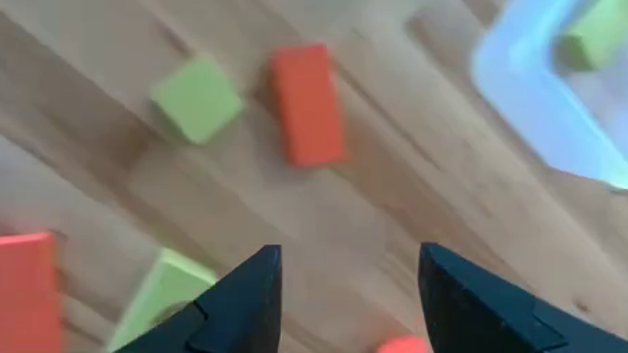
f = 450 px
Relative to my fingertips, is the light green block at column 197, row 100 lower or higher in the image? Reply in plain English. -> The light green block at column 197, row 100 is higher in the image.
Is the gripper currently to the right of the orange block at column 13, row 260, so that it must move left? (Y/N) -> Y
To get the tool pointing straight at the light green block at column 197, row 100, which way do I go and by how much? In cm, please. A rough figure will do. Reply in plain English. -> Before approaching the light green block at column 197, row 100, the arm must first move 6 cm left and 2 cm up.
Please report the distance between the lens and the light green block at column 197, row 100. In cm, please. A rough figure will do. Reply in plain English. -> From the viewpoint of this photo, the light green block at column 197, row 100 is 20 cm away.
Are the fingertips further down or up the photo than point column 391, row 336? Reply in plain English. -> The fingertips are further up in the photo.
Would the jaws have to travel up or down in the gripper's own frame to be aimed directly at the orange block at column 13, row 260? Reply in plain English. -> In gripper coordinates, the vertical direction toward the orange block at column 13, row 260 is down.
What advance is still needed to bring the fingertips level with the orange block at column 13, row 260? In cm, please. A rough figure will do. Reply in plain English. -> Ignoring sideways offset, the orange block at column 13, row 260 is ahead of the fingertips along the gripper's pointing direction by 7 cm.
